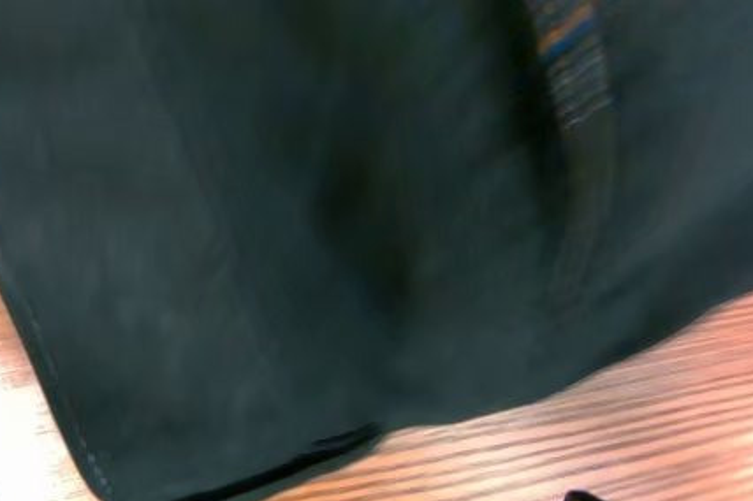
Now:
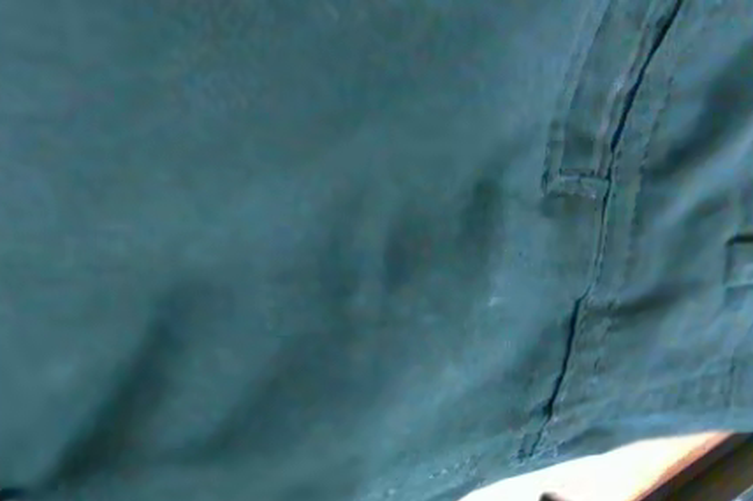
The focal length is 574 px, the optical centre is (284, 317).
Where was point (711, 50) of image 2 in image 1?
out of view
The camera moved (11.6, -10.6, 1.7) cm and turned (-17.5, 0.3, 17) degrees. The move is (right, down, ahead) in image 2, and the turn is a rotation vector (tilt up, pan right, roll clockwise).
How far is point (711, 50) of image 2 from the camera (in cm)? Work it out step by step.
Match in image 1: out of view, so can't triangulate
Depth by eye ≈ 15.1 cm
